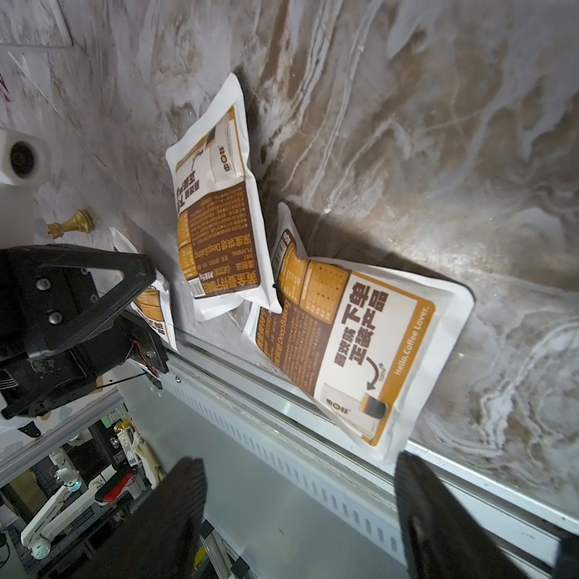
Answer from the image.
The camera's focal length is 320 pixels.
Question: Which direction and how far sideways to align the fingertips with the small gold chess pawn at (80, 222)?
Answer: For the small gold chess pawn at (80, 222): 283 millimeters to the left.

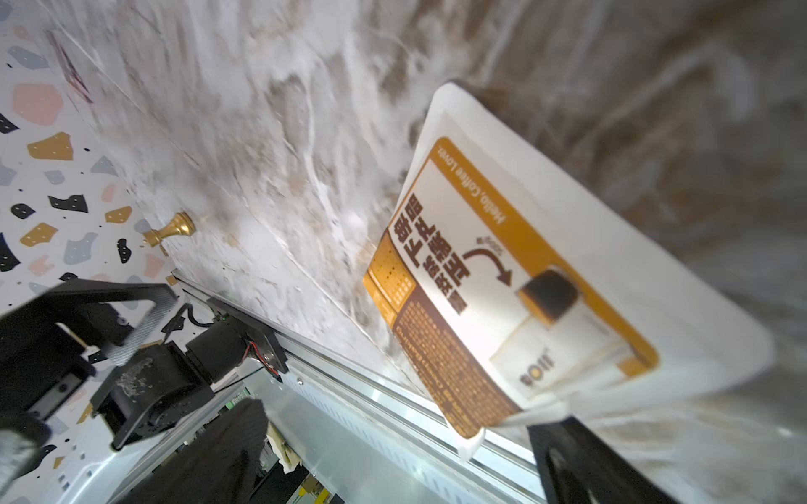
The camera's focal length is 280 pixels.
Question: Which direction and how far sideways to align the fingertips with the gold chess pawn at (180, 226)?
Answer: For the gold chess pawn at (180, 226): 257 millimeters to the left.

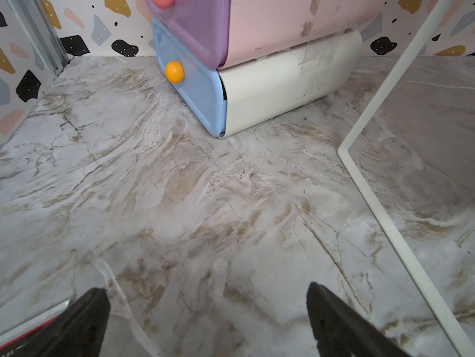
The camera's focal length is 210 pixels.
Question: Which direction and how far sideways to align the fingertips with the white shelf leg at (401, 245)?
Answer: For the white shelf leg at (401, 245): 163 millimeters to the right.

